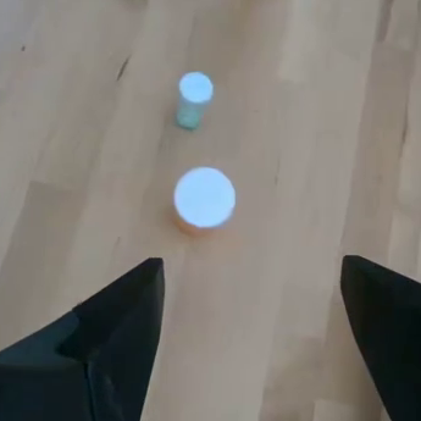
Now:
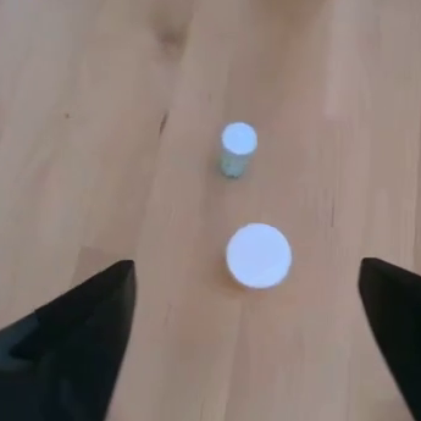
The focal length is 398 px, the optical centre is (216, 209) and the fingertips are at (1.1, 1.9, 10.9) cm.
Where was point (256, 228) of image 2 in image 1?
[205, 172]
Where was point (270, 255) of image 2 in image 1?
[216, 198]
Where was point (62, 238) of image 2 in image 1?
[12, 172]
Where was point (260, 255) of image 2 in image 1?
[206, 194]
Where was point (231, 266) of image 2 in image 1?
[178, 205]
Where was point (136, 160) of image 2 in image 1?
[93, 99]
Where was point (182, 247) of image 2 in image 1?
[133, 187]
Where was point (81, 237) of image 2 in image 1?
[31, 172]
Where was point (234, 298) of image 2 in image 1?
[180, 236]
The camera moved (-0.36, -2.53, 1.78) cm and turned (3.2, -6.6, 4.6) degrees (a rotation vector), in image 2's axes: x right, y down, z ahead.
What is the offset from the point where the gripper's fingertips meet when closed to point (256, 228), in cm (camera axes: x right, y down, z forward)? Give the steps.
Match in image 1: (205, 172)
Lens distortion: small
Without the rotation = (205, 172) rotated by (-3.2, 6.6, -4.6) degrees = (249, 193)
Parallax in y = 193 - 228 = -35 px
Pixels from centre = 193 - 209 = -16 px
Depth = (focal length * move down - pixels from centre * move ahead) / parallax = (398 * (-2.53) - (-16) * 1.78) / (-35) = (-1006.94 - (-28.48)) / (-35) = -978.46 / (-35) = 28.0 cm
Right of the camera = (x - centre x) * depth / focal length = (256 - 216) * 28.0 / 398 = 2.8 cm
Down from the camera = (y - centre y) * depth / focal length = (228 - 209) * 28.0 / 398 = 1.3 cm
From the fingertips = (right, down, depth) - fingertips = (2.8, 1.3, 28.0) - (1.1, 1.9, 10.9) = (1.7, -0.6, 17.1) cm
Would closing now pinch that exact spot? no
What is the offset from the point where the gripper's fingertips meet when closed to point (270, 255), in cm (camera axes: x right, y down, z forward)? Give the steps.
Match in image 1: (216, 198)
Lens distortion: small
Without the rotation = (216, 198) rotated by (-3.2, 6.6, -4.6) degrees = (262, 218)
Parallax in y = 218 - 255 = -37 px
Pixels from centre = 218 - 209 = 9 px
Depth = (focal length * move down - pixels from centre * move ahead) / parallax = (398 * (-2.53) - 9 * 1.78) / (-37) = (-1006.94 - 16.02) / (-37) = -1022.96 / (-37) = 27.6 cm
Right of the camera = (x - centre x) * depth / focal length = (270 - 216) * 27.6 / 398 = 3.7 cm
Down from the camera = (y - centre y) * depth / focal length = (255 - 209) * 27.6 / 398 = 3.2 cm
From the fingertips = (right, down, depth) - fingertips = (3.7, 3.2, 27.6) - (1.1, 1.9, 10.9) = (2.6, 1.3, 16.7) cm
Would closing now pinch that exact spot? no
